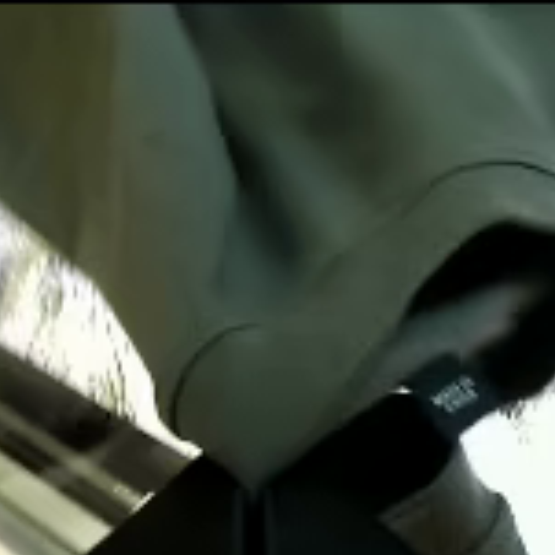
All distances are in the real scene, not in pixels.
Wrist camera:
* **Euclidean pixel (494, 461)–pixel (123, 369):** 10.1 inches
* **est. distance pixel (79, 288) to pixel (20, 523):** 6.8 inches
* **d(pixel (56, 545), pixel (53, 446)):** 2.8 inches
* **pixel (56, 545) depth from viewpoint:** 22.3 inches
